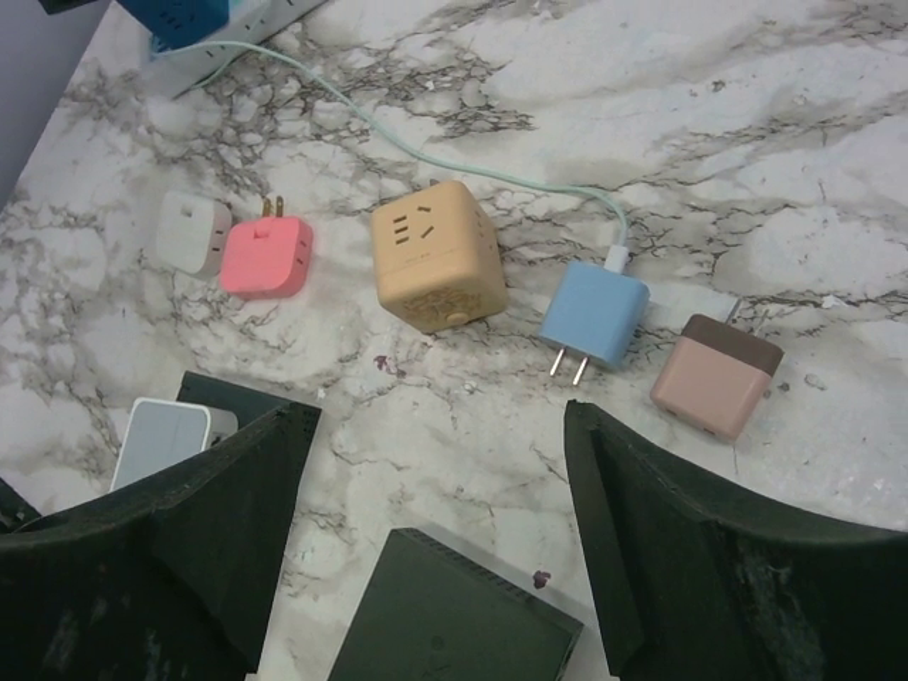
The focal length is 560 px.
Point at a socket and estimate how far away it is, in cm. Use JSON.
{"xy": [440, 275], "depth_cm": 27.0}
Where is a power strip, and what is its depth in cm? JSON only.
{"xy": [187, 74], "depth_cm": 48.6}
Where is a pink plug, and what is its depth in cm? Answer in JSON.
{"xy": [270, 248], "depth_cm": 37.9}
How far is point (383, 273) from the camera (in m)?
0.284
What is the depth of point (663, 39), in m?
0.321
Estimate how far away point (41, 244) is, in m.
0.528
